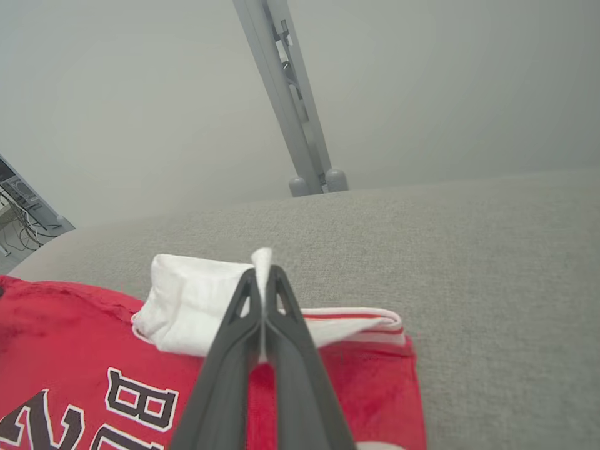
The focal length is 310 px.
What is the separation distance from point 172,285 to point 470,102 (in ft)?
1.631

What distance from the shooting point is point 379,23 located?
454 millimetres

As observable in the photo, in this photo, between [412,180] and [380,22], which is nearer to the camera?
[380,22]

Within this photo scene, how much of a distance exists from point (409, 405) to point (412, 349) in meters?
0.030

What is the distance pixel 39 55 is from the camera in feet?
2.045

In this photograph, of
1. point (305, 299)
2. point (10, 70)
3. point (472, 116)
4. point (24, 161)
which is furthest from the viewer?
point (24, 161)

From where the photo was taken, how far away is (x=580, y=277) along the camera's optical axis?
0.179 meters

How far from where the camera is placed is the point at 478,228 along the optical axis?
23.2 cm

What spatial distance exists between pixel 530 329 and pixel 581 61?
16.71 inches

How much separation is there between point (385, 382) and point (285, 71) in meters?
0.511

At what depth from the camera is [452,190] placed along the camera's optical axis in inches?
11.17

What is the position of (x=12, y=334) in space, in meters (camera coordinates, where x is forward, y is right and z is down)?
(0.263, -0.289, 0.109)

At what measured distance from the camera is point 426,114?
1.678 ft

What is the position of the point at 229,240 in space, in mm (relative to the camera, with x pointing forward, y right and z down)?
(306, -72, 16)

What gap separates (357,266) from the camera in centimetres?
22.5

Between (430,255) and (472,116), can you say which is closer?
(430,255)

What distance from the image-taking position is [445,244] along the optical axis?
0.225 metres

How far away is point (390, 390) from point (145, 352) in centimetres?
16.7

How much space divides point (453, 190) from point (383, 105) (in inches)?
11.31

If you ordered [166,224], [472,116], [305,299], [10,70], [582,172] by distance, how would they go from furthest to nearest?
[10,70]
[472,116]
[166,224]
[582,172]
[305,299]

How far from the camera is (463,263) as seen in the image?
0.207 m

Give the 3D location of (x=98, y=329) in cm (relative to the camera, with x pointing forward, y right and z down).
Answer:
(23.7, -17.2, 8.9)

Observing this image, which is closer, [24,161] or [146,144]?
[146,144]
